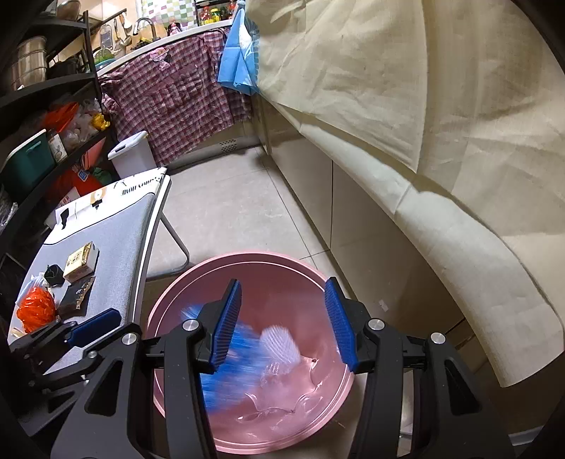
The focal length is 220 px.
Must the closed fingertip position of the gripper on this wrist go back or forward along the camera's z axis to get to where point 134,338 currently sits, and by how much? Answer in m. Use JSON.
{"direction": "back", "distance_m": 0.069}

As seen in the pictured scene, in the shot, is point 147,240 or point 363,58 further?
point 147,240

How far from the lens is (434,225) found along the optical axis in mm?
97

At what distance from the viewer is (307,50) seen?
0.177m

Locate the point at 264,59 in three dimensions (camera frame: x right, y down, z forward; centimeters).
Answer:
(-3.3, -31.8, 30.7)

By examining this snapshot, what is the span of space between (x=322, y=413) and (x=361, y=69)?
0.285m

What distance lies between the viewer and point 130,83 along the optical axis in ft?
2.404

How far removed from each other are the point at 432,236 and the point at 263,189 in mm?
855

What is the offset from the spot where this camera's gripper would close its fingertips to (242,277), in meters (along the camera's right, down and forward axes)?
(-0.059, 0.031, 0.178)

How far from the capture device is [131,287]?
0.706 feet

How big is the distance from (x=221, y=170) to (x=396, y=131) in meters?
1.112

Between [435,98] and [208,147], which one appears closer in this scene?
[435,98]

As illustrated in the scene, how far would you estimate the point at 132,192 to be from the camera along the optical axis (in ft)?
1.322

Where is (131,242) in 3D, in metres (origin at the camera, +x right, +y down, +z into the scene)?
(-0.229, 0.016, 0.270)

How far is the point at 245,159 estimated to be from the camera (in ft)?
3.813

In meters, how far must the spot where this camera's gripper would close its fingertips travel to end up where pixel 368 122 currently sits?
0.128

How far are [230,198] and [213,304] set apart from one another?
2.785ft

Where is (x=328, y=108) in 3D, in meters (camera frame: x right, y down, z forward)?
(0.043, -0.117, 0.178)

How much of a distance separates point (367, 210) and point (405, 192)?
0.159 meters

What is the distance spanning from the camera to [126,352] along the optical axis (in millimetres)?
54

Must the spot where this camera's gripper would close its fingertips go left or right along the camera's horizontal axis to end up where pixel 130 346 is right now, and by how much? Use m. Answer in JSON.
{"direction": "left", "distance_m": 0.057}

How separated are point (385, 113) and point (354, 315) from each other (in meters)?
0.119

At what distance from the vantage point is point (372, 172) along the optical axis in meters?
0.146

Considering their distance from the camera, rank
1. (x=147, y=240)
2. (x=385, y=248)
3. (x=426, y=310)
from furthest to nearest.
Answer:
(x=147, y=240), (x=385, y=248), (x=426, y=310)

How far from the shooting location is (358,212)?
30.1cm

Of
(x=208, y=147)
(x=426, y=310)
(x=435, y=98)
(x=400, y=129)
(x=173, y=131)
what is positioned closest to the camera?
(x=435, y=98)

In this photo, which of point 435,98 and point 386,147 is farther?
point 386,147
